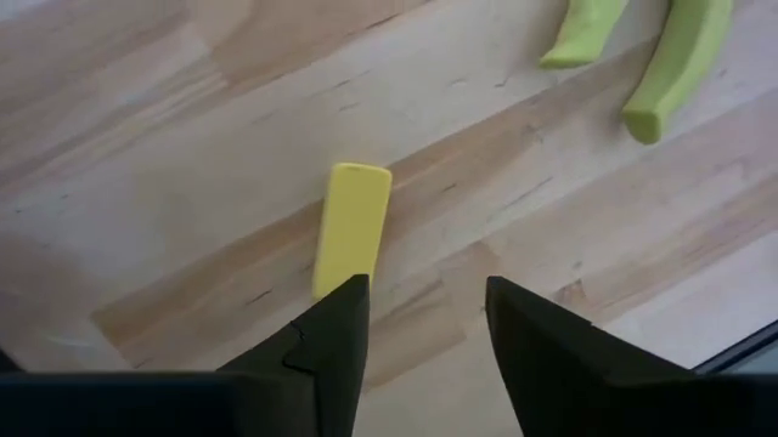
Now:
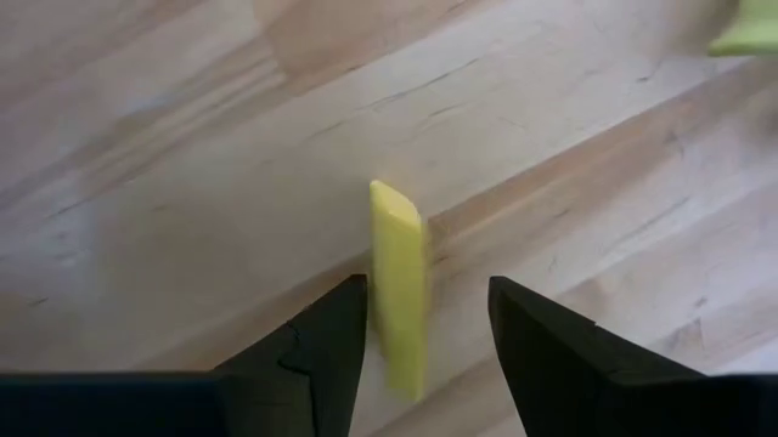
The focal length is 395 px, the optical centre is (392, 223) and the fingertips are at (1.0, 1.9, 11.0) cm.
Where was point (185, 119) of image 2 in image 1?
[158, 111]
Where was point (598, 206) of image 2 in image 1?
[478, 182]
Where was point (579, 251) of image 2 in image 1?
[467, 218]
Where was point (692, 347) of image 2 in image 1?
[579, 304]
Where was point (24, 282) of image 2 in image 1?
[36, 231]
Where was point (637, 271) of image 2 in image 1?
[518, 237]
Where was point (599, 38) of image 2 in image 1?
[462, 55]
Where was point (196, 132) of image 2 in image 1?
[165, 121]
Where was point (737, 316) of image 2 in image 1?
[611, 278]
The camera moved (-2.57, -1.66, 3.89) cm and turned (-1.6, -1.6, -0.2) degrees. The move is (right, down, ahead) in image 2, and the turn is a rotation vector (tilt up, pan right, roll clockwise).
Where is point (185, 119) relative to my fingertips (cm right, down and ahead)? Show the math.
In image 1: (158, 111)
Lens distortion: small
With the camera's turn undone = (158, 111) rotated by (1.6, 1.6, 0.2) degrees = (171, 100)
Parallax in y = 100 − 119 = -19 px
Pixels from centre = 100 − 223 = -123 px
Depth = (focal length × move down − pixels from centre × move ahead) / parallax = (395 × (-1.66) − (-123) × 3.89) / (-19) = (-655.7 − (-478.47)) / (-19) = -177.23 / (-19) = 9.3 cm
Right of the camera = (x − centre x) × depth / focal length = (185 − 392) × 9.3 / 395 = -4.9 cm
Down from the camera = (y − centre y) × depth / focal length = (119 − 223) × 9.3 / 395 = -2.4 cm
Offset = (right, down, depth) − fingertips = (-4.9, -2.4, 9.3) − (1.0, 1.9, 11.0) = (-5.9, -4.3, -1.7) cm
Between the fingers? no
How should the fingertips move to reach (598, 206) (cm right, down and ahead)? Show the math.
In image 1: (478, 182)
Lens distortion: small
With the camera's turn undone = (478, 182) rotated by (1.6, 1.6, 0.2) degrees = (490, 171)
Parallax in x = 490 − 598 = -108 px
Pixels from centre = 490 − 392 = 98 px
Depth = (focal length × move right − pixels from centre × move ahead) / parallax = (395 × (-2.57) − 98 × 3.89) / (-108) = (-1015.15 − 381.22) / (-108) = -1396.37 / (-108) = 12.9 cm
Right of the camera = (x − centre x) × depth / focal length = (598 − 392) × 12.9 / 395 = 6.7 cm
Down from the camera = (y − centre y) × depth / focal length = (206 − 223) × 12.9 / 395 = -0.6 cm
Offset = (right, down, depth) − fingertips = (6.7, -0.6, 12.9) − (1.0, 1.9, 11.0) = (5.7, -2.5, 1.9) cm
Between the fingers? no
